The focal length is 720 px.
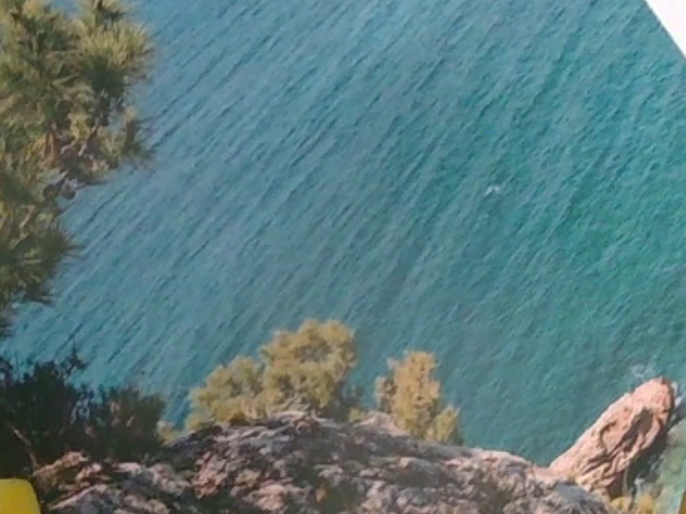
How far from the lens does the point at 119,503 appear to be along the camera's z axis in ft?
0.456

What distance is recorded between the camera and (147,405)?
5.63 inches

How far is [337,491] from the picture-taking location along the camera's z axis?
0.513ft

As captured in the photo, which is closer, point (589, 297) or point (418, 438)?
point (418, 438)

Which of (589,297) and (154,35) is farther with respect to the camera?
(589,297)

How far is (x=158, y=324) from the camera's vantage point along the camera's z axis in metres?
0.145

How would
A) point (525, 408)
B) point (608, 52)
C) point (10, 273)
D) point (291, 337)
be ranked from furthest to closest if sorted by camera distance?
point (608, 52), point (525, 408), point (291, 337), point (10, 273)

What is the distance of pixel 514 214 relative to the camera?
0.182 m

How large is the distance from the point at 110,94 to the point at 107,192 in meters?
0.021

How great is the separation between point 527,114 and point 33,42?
0.388 ft

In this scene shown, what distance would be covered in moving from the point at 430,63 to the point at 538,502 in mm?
111

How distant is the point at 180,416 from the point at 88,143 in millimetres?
58

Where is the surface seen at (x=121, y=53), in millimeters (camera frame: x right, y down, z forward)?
(-46, -42, 148)

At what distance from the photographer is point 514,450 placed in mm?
175

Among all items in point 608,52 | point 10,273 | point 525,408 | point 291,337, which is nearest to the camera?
point 10,273

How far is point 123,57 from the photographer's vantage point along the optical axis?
14.8 centimetres

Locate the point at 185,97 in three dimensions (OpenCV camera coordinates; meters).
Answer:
(-0.033, -0.034, 0.152)

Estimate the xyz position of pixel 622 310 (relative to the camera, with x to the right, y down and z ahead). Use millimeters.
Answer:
(75, 14, 192)

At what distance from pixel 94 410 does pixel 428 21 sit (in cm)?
11.9

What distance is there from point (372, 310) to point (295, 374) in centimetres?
2.3

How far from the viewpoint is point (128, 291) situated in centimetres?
14.4

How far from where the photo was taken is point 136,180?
0.146 meters

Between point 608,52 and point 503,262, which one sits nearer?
point 503,262
